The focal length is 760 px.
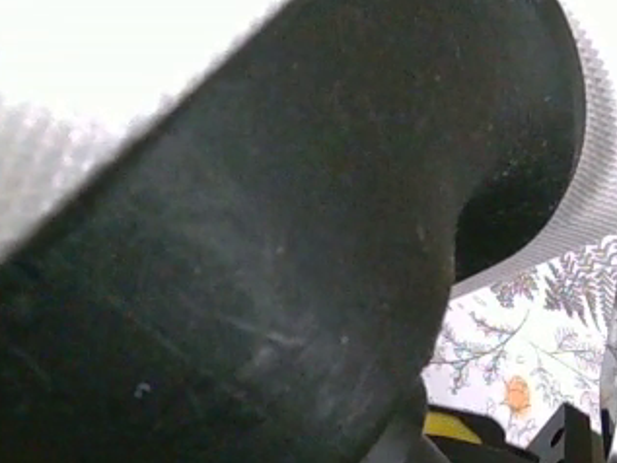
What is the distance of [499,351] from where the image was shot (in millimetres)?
385

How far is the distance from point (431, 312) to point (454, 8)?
0.084 ft

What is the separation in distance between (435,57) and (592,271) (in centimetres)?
44.0

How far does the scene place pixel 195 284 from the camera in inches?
1.85

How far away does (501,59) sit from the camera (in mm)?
68

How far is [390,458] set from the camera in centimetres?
6.5

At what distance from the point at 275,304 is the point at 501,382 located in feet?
1.15

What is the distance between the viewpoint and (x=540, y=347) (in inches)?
16.00

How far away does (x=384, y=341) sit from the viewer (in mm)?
53

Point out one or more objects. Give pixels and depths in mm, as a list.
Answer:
- big black wheel housing (224, 281): 47 mm

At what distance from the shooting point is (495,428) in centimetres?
19.7

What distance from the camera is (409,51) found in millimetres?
59

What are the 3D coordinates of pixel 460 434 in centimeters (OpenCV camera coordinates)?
(3.9, 5.2, 18.8)

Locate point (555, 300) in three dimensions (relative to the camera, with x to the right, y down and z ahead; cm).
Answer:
(14.4, 4.0, 43.1)
